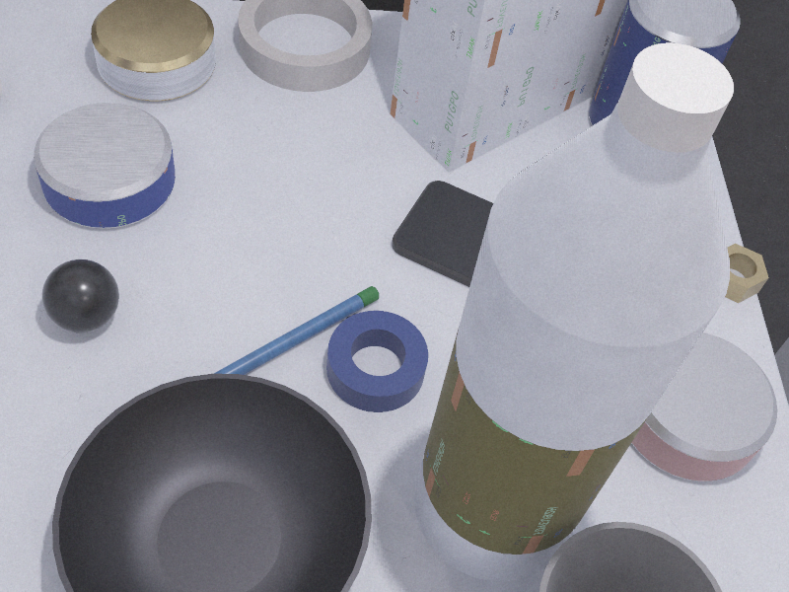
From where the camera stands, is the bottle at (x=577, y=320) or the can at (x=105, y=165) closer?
The bottle.
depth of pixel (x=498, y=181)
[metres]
0.68m.
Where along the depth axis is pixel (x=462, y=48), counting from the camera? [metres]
0.60m.
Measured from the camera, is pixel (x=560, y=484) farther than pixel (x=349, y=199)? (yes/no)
No.
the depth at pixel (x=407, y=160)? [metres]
0.68m.
